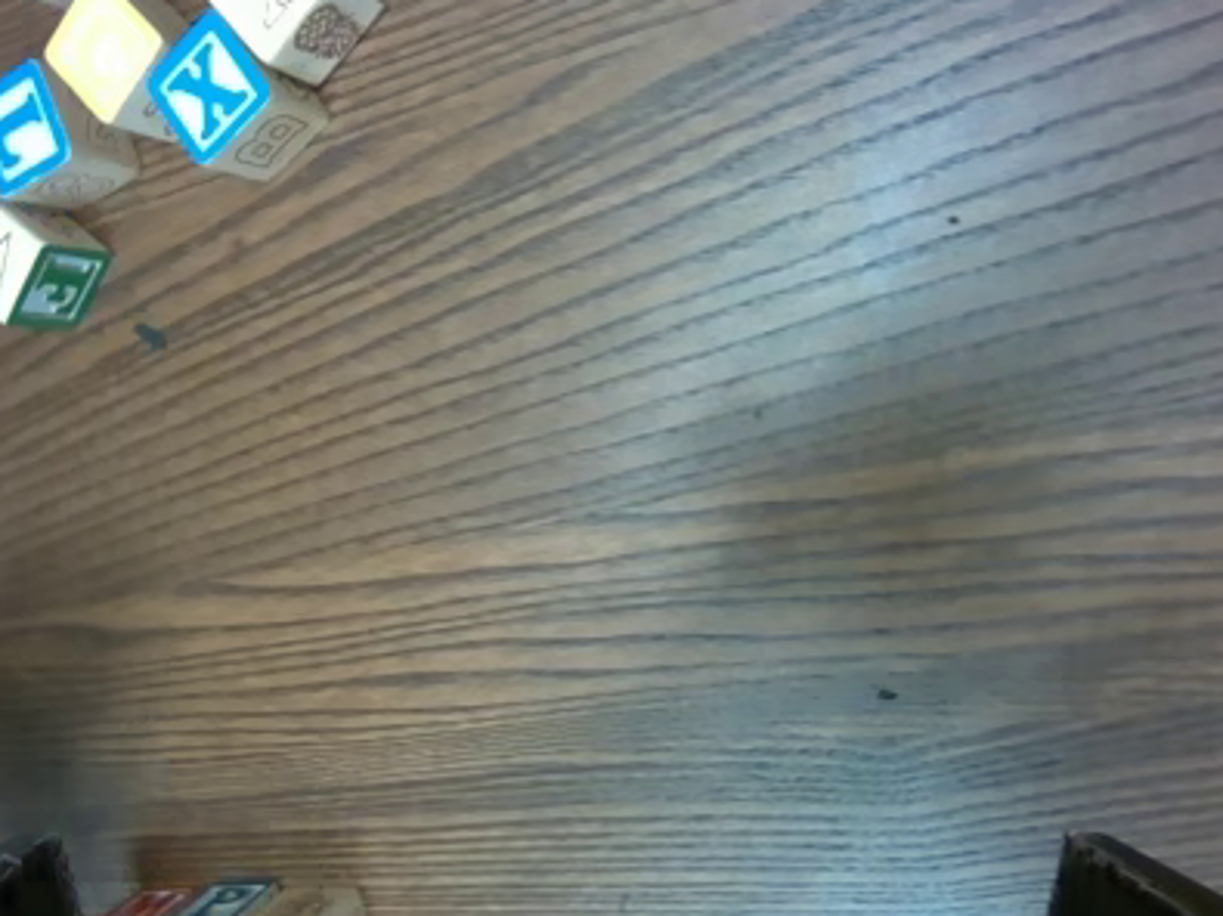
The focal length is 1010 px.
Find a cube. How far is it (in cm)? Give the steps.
Position in the image: (26, 261)
Opposite edges: (2, 319), (43, 215)
Apparent size = sqrt((43 - 2)^2 + (319 - 215)^2) = 112 px
True size ≈ 3.3 cm
Distance = focal length * true size / apparent size = 1010 * 3.3 / 112 = 29.8 cm
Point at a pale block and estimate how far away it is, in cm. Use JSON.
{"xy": [116, 32], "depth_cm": 27.1}
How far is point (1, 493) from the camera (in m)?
0.349
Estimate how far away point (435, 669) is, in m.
0.308
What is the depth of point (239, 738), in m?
0.335
